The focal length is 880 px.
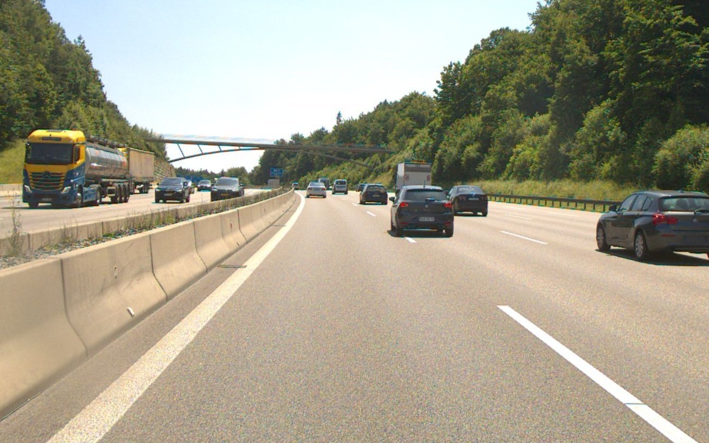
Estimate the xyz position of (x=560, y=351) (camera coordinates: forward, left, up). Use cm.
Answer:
(800, -188, -112)

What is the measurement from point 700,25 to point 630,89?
8.64 meters

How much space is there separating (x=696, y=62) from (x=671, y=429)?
6734 centimetres

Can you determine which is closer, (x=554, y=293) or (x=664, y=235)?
(x=554, y=293)

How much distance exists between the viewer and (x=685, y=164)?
184 ft

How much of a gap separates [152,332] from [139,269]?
4.71ft

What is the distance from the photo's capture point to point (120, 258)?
929 cm

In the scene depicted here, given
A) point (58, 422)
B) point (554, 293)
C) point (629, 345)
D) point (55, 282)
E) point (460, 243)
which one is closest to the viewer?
point (58, 422)

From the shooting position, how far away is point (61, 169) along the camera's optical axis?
44.0 m

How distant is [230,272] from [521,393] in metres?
8.79

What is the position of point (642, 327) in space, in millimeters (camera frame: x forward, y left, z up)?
(9546, -3123, -1096)

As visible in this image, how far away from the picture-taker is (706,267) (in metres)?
17.0

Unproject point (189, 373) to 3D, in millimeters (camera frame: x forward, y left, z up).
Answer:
(7054, 1315, -1153)

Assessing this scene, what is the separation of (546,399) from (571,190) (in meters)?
71.3

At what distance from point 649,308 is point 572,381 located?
175 inches

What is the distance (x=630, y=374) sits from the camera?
7193mm

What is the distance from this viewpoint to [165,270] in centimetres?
1157

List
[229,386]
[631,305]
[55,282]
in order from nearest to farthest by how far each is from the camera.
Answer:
[229,386], [55,282], [631,305]

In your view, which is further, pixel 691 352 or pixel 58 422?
pixel 691 352

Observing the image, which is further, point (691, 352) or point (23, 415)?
point (691, 352)

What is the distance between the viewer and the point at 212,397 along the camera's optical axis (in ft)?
20.3

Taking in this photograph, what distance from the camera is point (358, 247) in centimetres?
2106

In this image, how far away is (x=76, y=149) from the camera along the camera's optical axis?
45.1m
